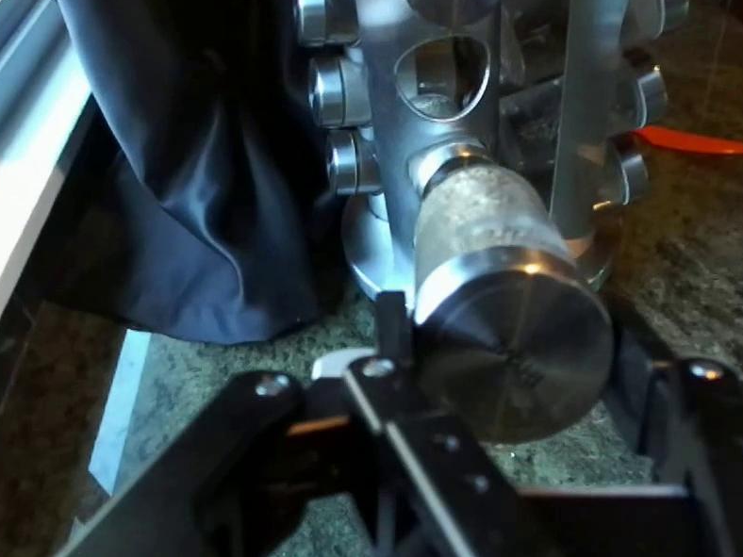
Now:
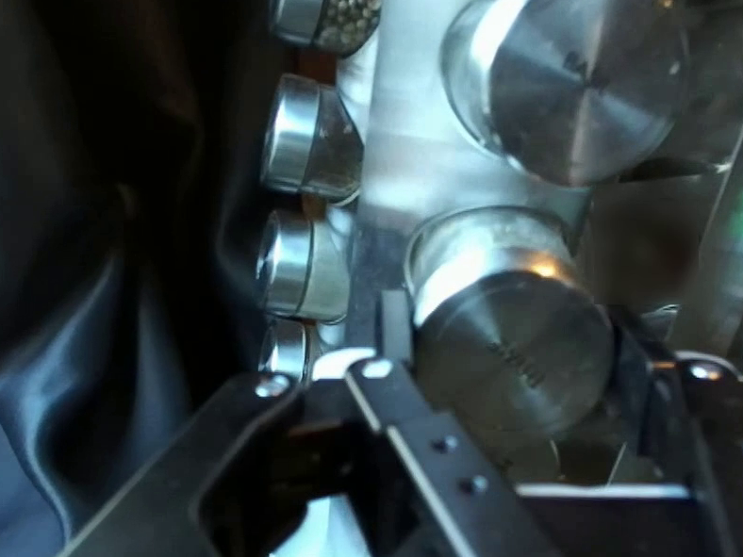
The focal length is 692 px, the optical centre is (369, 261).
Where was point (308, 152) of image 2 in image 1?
[324, 16]
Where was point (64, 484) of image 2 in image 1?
[229, 247]
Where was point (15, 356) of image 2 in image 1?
[175, 182]
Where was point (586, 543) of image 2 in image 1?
on the gripper
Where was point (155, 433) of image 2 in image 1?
[272, 211]
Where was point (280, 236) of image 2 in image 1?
[319, 75]
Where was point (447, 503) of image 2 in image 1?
on the gripper
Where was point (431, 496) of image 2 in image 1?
on the gripper
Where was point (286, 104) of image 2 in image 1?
out of view
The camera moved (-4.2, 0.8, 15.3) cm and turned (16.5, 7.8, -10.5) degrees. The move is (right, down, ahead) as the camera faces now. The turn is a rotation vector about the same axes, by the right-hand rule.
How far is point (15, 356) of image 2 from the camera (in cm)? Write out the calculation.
In image 1: (175, 182)
Lens distortion: small
Corrected for the turn = (175, 182) rotated by (-16.5, -7.8, 10.5) degrees = (68, 338)
Disparity in x = 68 - 15 = 53 px
Pixels from centre = 68 - 369 = -301 px
Depth = (focal length × move right - pixels from centre × move ahead) / disparity = (692 × (-4.2) - (-301) × 15.3) / 53 = (-2906.4 - (-4605.3)) / 53 = 1698.9 / 53 = 32.1 cm
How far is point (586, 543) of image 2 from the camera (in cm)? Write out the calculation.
In image 1: it moves with the camera, so can't triangulate
Estimated depth ≈ 8.7 cm
